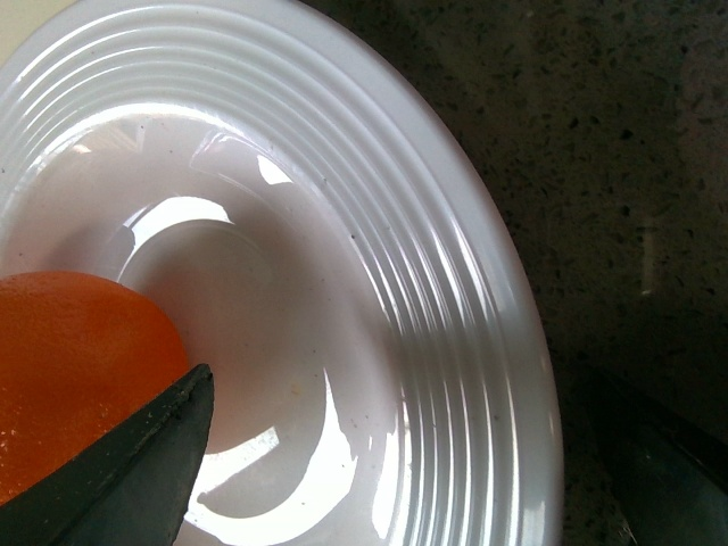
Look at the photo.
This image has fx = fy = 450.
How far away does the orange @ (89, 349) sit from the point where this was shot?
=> approx. 4.3 inches
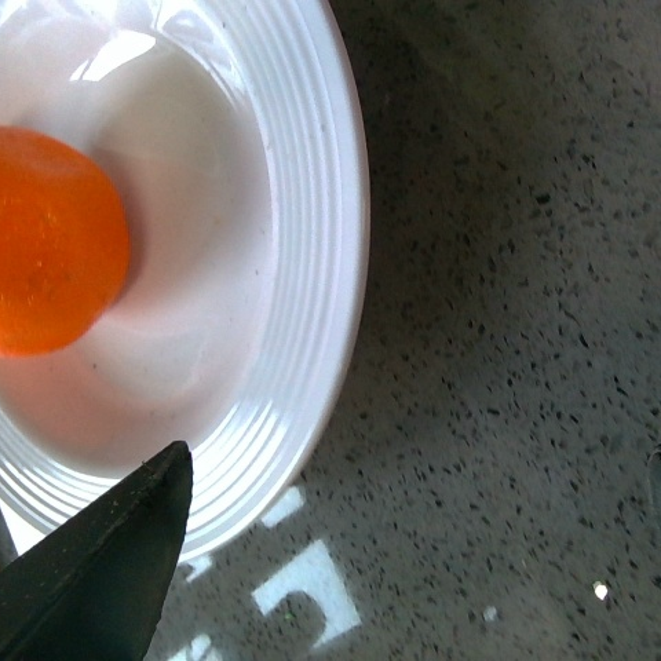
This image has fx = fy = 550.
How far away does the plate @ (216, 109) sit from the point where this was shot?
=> approx. 6.8 inches
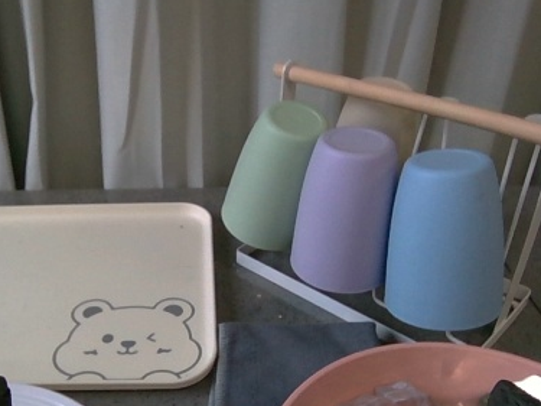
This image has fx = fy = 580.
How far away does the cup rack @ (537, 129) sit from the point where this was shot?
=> approx. 14.5 inches
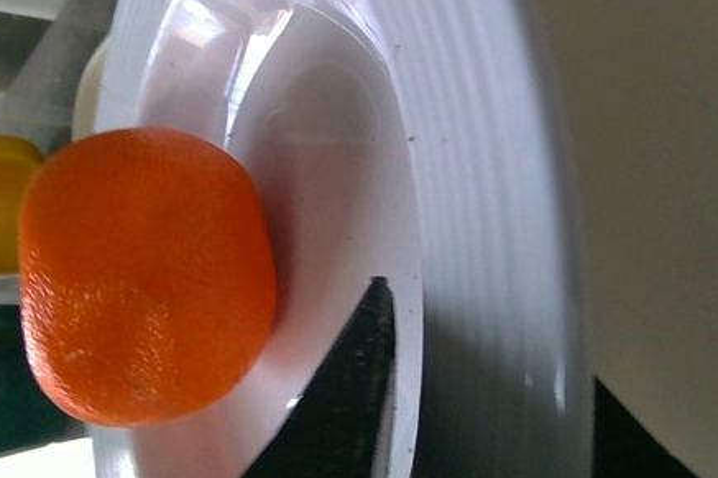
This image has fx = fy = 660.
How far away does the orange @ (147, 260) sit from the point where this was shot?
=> approx. 5.6 inches
